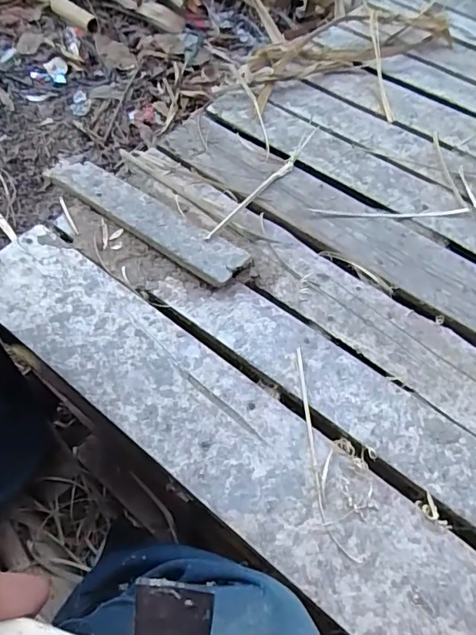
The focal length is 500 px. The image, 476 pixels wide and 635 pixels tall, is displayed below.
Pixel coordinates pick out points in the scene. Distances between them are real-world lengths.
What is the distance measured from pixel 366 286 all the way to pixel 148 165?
0.33m

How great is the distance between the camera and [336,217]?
630 millimetres

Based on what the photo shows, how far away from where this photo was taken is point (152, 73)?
49.52 inches

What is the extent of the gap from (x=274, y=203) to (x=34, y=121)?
84.3 centimetres

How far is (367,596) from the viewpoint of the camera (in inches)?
15.75

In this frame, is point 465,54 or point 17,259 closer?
point 17,259

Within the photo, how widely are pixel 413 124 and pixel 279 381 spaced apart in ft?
1.56

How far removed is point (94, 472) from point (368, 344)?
415mm

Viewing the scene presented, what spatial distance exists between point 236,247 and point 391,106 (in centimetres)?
38.1

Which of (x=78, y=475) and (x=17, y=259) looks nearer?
(x=17, y=259)

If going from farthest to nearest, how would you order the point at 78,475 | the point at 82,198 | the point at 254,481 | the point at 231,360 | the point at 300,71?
the point at 300,71, the point at 78,475, the point at 82,198, the point at 231,360, the point at 254,481

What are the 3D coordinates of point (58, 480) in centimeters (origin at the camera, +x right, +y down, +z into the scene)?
(-25.7, 23.4, 71.3)

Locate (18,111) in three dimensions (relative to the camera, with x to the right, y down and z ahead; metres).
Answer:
(-0.534, -0.503, 1.212)

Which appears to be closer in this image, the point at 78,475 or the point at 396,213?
the point at 396,213

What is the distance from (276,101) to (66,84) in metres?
0.75

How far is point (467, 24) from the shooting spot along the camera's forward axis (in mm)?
899

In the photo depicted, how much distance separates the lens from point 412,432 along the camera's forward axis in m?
0.47

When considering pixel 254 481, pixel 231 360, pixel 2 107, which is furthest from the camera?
pixel 2 107

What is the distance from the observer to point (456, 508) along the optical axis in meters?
0.44

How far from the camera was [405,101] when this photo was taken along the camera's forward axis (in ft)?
2.56

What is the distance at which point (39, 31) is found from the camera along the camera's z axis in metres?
1.37

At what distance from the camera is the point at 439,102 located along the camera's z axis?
0.80 metres

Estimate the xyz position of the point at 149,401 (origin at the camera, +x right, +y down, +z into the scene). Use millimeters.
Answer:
(-87, 83, 488)
